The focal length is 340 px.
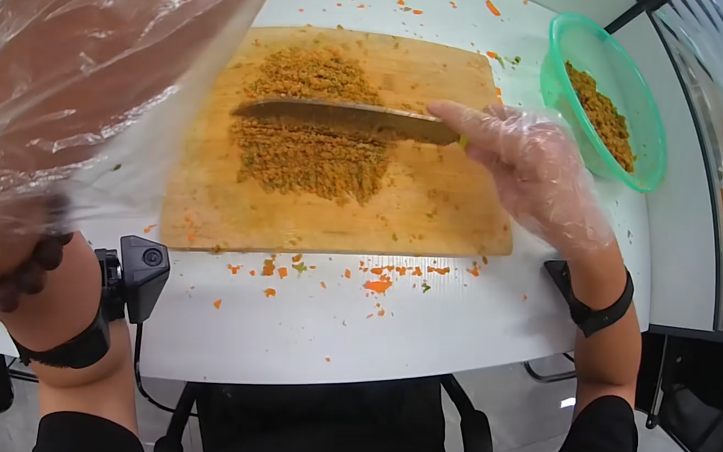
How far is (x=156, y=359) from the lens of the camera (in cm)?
24.2

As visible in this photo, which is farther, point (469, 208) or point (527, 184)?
point (469, 208)

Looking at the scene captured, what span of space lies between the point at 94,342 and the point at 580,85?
583 mm

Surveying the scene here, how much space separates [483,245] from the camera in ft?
0.965

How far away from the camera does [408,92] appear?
29.9cm

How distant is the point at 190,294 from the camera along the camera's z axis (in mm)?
255

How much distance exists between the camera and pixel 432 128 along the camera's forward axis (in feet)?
0.837

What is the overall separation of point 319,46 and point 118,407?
0.347 m

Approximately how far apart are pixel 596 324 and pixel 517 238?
0.404 ft

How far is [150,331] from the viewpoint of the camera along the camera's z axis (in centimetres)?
24.3

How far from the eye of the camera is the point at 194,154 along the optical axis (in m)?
0.256

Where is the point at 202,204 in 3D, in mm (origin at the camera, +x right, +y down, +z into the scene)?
(-127, -20, 252)

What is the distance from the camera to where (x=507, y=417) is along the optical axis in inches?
43.53

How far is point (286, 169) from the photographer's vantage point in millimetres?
264

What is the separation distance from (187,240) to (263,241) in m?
0.062

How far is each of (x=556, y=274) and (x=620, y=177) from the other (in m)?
0.129

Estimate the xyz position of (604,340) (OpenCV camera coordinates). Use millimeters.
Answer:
(245, 101, 254)

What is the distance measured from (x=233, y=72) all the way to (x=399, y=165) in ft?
0.568

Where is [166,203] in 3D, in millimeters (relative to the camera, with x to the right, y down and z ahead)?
(-160, -23, 246)
